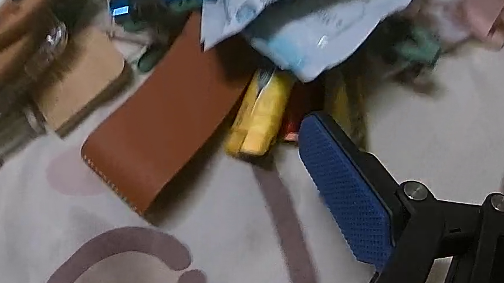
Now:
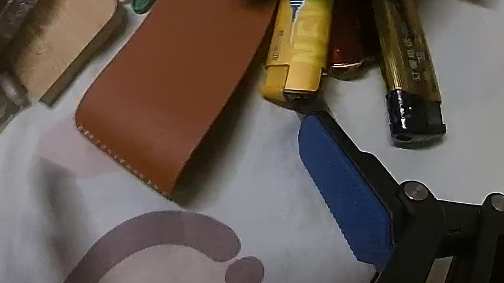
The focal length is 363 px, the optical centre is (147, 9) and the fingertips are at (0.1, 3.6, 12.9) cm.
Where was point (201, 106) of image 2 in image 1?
[177, 153]
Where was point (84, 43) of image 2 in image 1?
[96, 92]
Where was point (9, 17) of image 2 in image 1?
[37, 63]
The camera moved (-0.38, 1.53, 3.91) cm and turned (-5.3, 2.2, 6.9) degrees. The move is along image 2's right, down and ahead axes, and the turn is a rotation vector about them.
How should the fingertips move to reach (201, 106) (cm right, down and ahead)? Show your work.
Same point in image 1: (177, 153)
Lens distortion: small
Corrected for the turn = (177, 153) rotated by (5.3, -2.2, -6.9) degrees = (177, 111)
Disparity in x = 177 - 201 = -24 px
Pixels from centre = 177 - 147 = 30 px
Depth = (focal length * move right - pixels from centre * move ahead) / disparity = (363 * (-0.38) - 30 * 3.91) / (-24) = (-137.94 - 117.3) / (-24) = -255.24 / (-24) = 10.6 cm
Right of the camera = (x - centre x) * depth / focal length = (201 - 147) * 10.6 / 363 = 1.6 cm
Down from the camera = (y - centre y) * depth / focal length = (106 - 9) * 10.6 / 363 = 2.8 cm
From the fingertips = (right, down, depth) - fingertips = (1.6, 2.8, 10.6) - (0.1, 3.6, 12.9) = (1.5, -0.8, -2.3) cm
Would closing now pinch that exact spot? maybe
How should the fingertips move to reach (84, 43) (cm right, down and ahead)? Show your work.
Same point in image 1: (96, 92)
Lens distortion: too large to triangulate
Estimated depth ≈ 14.3 cm
Right of the camera = (x - centre x) * depth / focal length = (84 - 147) * 14.3 / 363 = -2.5 cm
Down from the camera = (y - centre y) * depth / focal length = (43 - 9) * 14.3 / 363 = 1.3 cm
From the fingertips = (right, down, depth) - fingertips = (-2.5, 1.3, 14.3) - (0.1, 3.6, 12.9) = (-2.6, -2.3, 1.4) cm
Would closing now pinch that exact spot? no
